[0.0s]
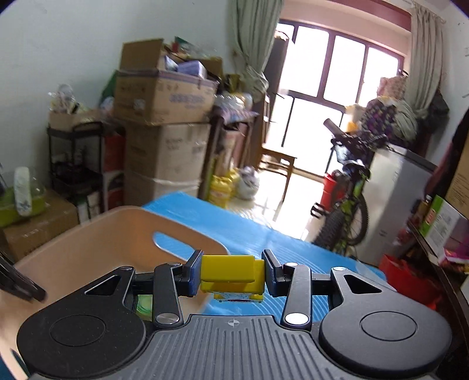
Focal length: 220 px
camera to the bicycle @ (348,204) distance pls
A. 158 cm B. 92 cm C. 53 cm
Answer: B
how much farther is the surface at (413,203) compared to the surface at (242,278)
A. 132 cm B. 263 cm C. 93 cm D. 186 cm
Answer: C
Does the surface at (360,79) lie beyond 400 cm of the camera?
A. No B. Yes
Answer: A
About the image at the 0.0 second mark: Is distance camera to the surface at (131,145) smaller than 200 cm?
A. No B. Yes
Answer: B
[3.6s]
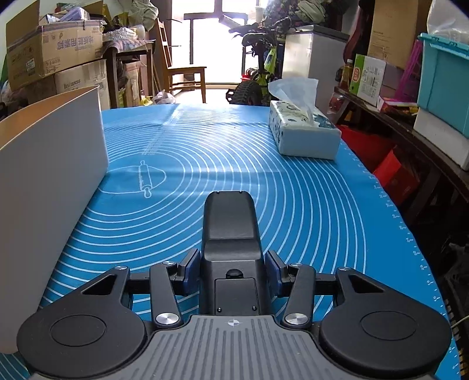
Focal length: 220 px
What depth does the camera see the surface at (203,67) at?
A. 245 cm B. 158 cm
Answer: B
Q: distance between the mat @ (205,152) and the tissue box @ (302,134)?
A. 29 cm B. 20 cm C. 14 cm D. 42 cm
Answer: C
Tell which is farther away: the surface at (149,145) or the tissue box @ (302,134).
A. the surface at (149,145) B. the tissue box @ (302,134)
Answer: A
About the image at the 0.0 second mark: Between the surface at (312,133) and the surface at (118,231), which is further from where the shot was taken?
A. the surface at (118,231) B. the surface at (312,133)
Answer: B
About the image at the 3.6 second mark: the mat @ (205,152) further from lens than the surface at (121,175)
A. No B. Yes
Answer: B
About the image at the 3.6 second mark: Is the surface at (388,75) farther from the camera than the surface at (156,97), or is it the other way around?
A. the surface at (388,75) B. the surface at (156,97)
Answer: B
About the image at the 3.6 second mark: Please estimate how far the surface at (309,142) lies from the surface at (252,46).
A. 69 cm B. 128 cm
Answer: A
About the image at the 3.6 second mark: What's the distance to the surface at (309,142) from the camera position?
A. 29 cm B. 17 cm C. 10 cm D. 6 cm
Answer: A
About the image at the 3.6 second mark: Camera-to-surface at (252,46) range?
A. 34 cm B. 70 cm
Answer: B
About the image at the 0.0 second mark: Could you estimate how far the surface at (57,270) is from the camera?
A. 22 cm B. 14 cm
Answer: A
